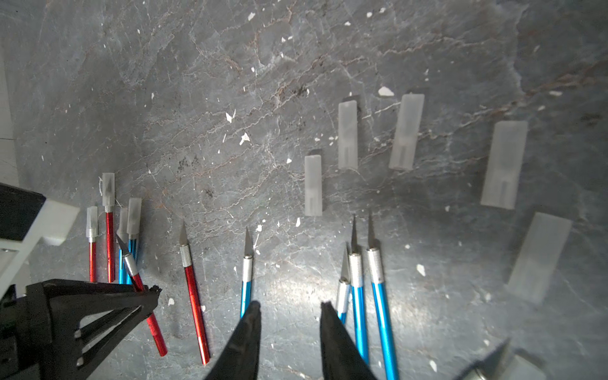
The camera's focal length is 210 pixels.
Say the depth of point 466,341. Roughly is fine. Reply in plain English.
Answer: About 13 centimetres.
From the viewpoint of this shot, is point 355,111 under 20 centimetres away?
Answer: yes
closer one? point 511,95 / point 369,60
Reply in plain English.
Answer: Should be point 511,95.
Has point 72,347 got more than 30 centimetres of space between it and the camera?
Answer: no
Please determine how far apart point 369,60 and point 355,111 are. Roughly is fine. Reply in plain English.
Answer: Looks like 3 centimetres.
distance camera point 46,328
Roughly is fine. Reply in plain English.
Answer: Somewhere near 14 centimetres.
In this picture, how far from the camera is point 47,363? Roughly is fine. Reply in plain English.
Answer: 14 centimetres.
